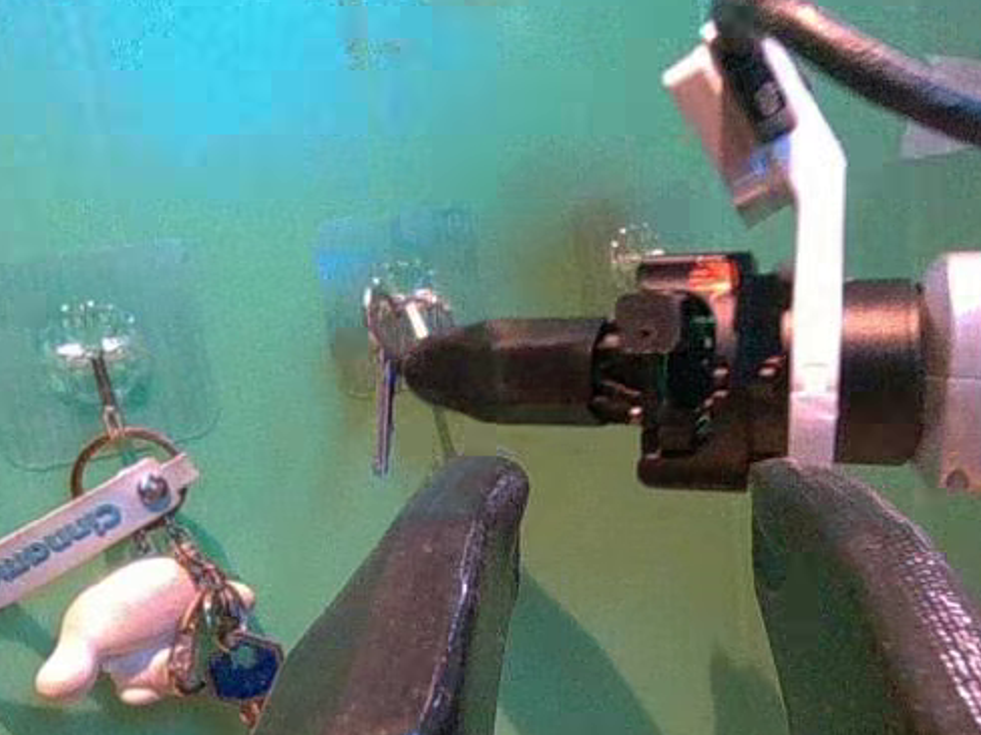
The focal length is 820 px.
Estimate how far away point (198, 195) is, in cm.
22.9
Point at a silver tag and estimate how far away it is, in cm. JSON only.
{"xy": [19, 565], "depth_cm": 20.3}
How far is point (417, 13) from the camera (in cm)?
25.5
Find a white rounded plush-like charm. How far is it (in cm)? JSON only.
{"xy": [121, 625], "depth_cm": 20.7}
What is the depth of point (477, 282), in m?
0.275
